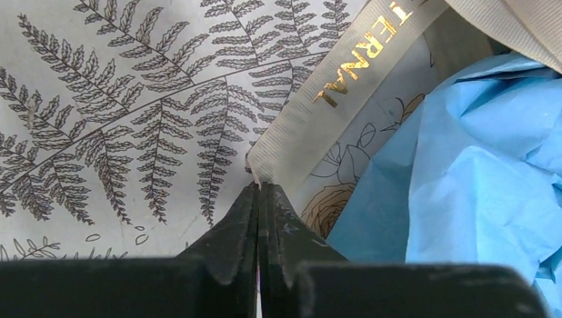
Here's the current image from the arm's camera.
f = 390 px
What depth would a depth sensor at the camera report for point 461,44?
0.162 m
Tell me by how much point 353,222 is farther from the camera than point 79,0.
0.024 m
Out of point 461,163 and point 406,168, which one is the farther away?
point 406,168
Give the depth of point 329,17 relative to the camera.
0.146 m
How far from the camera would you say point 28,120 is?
0.126 m
